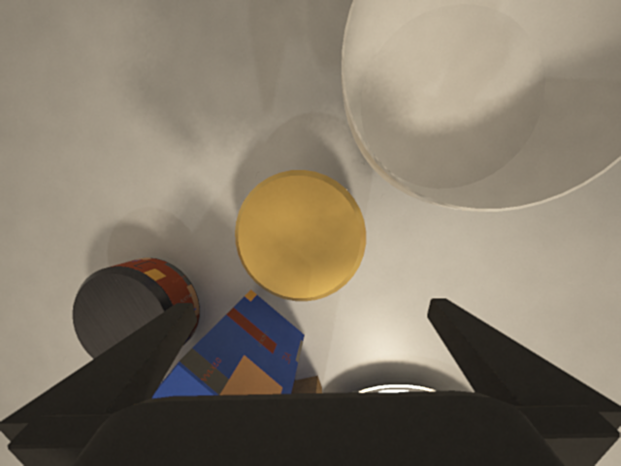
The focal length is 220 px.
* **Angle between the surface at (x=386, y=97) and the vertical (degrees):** 90
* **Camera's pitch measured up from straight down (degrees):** 10
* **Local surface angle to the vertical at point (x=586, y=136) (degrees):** 13
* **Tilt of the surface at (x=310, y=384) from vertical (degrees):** 0
